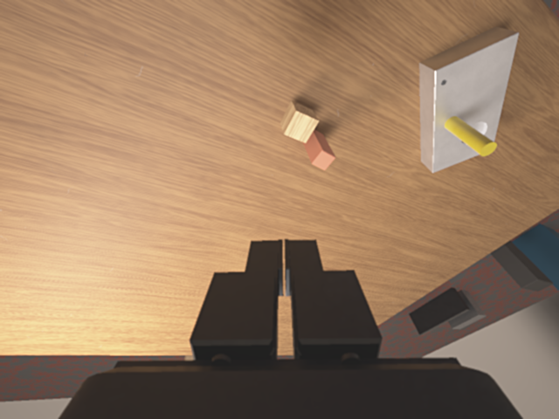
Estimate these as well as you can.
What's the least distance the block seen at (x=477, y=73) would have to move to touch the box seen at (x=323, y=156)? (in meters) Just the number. 0.115
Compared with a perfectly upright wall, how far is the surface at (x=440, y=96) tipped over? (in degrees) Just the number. 90
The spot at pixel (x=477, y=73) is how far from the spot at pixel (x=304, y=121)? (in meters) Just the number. 0.176
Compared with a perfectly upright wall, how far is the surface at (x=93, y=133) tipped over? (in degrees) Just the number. 90
